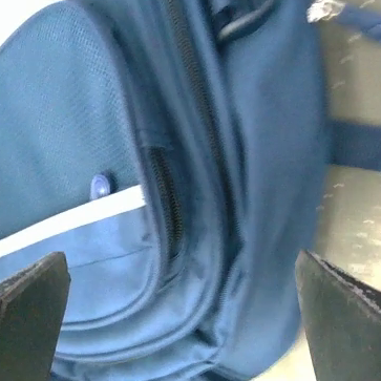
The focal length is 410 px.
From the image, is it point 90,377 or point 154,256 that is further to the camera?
point 90,377

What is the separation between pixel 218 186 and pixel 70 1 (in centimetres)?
10.9

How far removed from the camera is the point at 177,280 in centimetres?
19.4

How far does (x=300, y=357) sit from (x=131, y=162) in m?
0.168

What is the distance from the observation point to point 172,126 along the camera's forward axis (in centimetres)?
18.6

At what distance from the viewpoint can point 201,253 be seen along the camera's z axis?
19.0 centimetres

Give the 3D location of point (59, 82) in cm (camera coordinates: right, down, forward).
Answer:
(-6.5, -5.3, 20.4)

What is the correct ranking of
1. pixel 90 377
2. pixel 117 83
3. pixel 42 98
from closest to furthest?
pixel 117 83
pixel 42 98
pixel 90 377

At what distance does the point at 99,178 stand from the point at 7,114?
83 millimetres

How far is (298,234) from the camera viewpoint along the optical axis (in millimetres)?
211

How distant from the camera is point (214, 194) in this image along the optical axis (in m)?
0.185

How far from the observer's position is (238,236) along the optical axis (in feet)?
0.623

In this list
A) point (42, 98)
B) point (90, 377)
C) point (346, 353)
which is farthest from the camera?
point (90, 377)

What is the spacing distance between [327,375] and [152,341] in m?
0.133

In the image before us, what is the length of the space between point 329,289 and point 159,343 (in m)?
0.137

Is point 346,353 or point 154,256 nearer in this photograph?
point 346,353

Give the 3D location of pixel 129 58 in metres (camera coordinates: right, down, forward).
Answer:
(-0.027, -0.059, 0.186)

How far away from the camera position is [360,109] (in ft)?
0.708

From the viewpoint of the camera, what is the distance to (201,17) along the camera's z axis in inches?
7.30

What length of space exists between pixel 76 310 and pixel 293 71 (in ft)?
0.579

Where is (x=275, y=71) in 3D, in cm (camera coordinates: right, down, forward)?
(3.8, -5.3, 18.5)

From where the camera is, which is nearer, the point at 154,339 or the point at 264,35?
the point at 264,35

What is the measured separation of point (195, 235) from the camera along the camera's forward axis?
0.189 metres
